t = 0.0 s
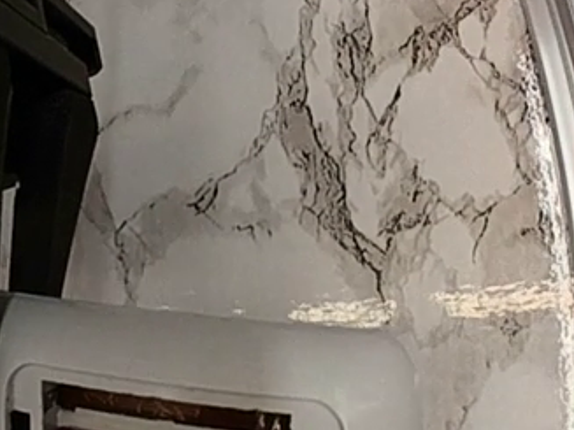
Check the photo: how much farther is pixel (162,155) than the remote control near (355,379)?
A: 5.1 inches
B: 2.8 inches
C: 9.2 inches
A
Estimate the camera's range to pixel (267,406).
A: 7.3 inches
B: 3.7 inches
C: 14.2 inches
B
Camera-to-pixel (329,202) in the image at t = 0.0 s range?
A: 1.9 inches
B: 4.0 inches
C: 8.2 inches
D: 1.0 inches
C
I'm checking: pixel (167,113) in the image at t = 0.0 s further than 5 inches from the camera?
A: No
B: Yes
B
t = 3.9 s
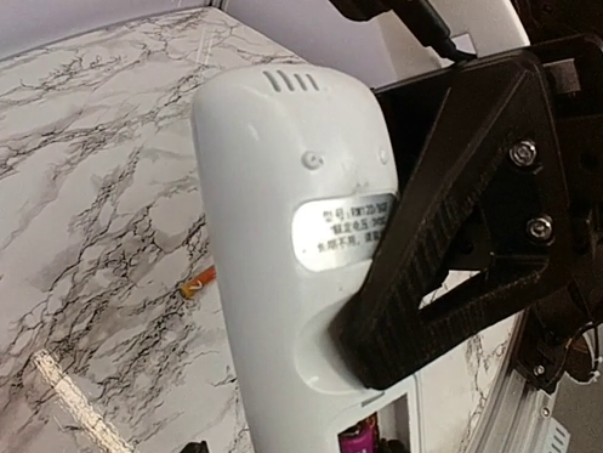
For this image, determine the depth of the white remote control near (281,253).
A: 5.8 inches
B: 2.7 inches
B
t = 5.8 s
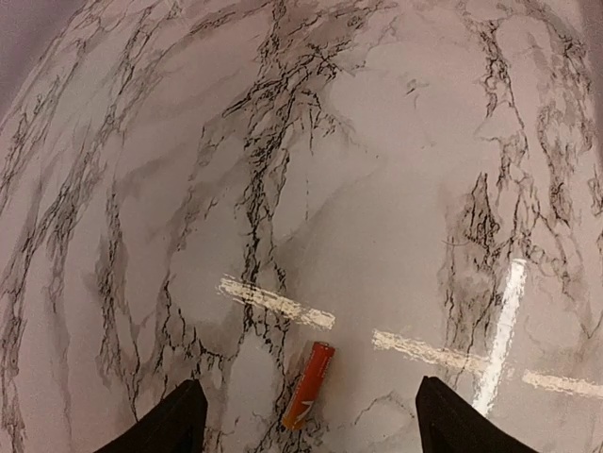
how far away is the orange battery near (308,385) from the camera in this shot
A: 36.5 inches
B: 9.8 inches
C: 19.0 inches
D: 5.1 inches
D
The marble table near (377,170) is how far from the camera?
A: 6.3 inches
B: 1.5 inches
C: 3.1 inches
A
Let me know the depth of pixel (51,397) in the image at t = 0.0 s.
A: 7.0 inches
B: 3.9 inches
B
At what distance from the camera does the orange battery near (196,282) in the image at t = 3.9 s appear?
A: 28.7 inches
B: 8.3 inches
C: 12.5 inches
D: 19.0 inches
C
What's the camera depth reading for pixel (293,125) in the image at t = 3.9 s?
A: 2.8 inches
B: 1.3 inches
A
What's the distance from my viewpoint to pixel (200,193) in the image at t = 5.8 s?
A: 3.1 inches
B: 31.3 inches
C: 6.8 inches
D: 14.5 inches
C
